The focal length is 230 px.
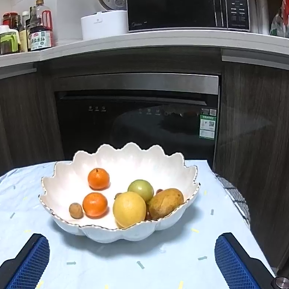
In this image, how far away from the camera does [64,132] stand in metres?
0.857

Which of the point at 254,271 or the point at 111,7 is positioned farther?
the point at 111,7

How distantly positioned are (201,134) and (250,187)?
8.38 inches

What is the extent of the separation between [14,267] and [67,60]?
0.778 meters

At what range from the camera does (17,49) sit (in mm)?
840

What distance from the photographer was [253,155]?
57.4cm

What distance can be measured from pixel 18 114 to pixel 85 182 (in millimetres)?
449

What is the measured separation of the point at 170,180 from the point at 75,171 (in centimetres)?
20.2

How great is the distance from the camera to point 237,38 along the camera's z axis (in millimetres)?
463

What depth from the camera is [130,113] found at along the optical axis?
27.61 inches

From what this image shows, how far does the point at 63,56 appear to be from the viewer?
2.300 feet

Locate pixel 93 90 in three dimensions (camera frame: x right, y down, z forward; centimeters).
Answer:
(-16.6, -18.2, 72.8)

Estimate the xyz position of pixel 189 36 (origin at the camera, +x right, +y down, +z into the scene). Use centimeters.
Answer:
(11.2, -27.0, 51.3)

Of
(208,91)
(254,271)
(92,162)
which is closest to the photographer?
(254,271)

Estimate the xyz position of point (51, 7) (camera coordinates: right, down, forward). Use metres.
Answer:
(-0.412, -0.654, 0.857)

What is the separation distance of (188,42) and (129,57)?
189 mm

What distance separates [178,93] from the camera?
2.014 feet

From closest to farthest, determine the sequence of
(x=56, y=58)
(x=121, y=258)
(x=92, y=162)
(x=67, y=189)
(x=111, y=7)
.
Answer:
(x=121, y=258) → (x=67, y=189) → (x=92, y=162) → (x=56, y=58) → (x=111, y=7)

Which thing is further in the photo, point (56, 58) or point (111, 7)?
point (111, 7)

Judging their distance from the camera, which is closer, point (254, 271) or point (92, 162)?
point (254, 271)

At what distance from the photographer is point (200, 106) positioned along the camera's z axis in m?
0.598

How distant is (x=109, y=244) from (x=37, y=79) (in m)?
0.698

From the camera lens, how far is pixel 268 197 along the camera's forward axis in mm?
589
